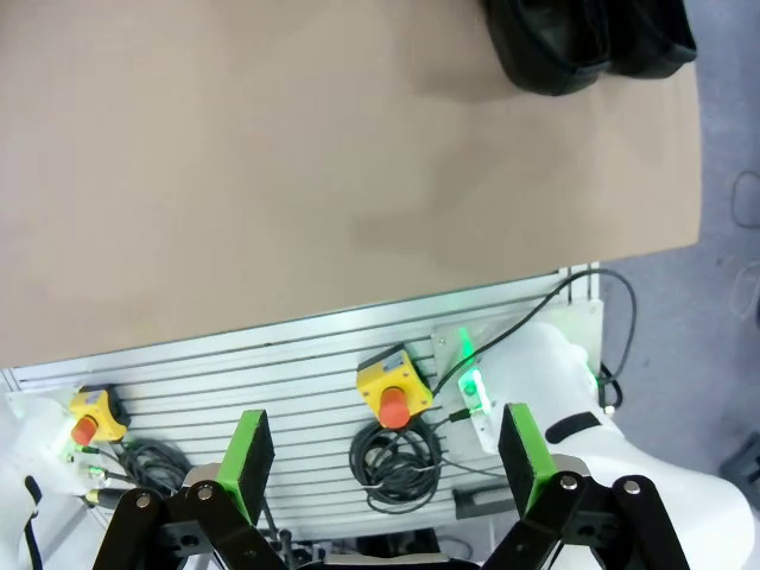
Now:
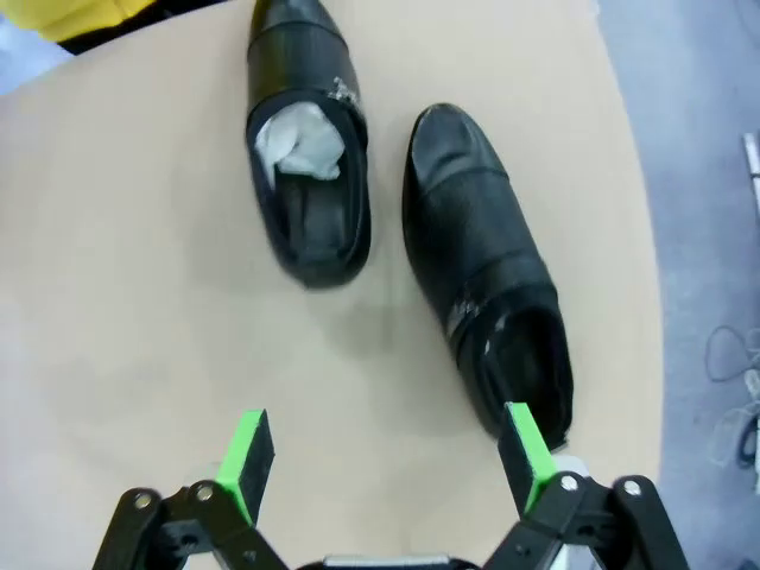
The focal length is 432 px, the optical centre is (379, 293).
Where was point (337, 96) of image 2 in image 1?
out of view
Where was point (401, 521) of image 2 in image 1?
[430, 205]
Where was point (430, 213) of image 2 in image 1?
out of view
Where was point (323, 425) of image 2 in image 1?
[344, 84]
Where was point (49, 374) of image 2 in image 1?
[56, 95]
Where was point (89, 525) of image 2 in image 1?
[87, 263]
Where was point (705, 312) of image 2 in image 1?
[733, 153]
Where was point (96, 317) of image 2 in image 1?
[111, 19]
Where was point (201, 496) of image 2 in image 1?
on the gripper
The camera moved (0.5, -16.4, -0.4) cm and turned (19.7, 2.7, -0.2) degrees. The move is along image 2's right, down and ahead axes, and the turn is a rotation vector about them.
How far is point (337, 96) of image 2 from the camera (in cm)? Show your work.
Same point in image 1: out of view, so can't triangulate
Depth by eye ≈ 25.9 cm
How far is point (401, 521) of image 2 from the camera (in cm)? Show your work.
Same point in image 1: (430, 205)
Lens distortion: too large to triangulate
Depth by eye ≈ 36.6 cm
